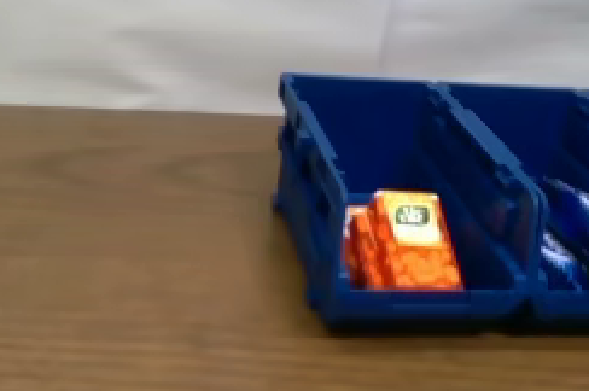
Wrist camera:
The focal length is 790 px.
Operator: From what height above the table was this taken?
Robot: The camera is 25.0 cm above the table.
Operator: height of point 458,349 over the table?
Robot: Relative to the table, the height of point 458,349 is 0.0 cm.
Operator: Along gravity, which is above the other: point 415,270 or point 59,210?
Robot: Of point 415,270 and point 59,210, point 415,270 is higher.
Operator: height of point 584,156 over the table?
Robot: Point 584,156 is 5.2 cm above the table.
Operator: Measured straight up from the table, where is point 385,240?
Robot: Measured up from the table, point 385,240 is at 4.1 cm.
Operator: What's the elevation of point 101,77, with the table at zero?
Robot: Point 101,77 is 2.5 cm above the table.
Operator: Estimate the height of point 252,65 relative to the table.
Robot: Point 252,65 is 4.1 cm above the table.
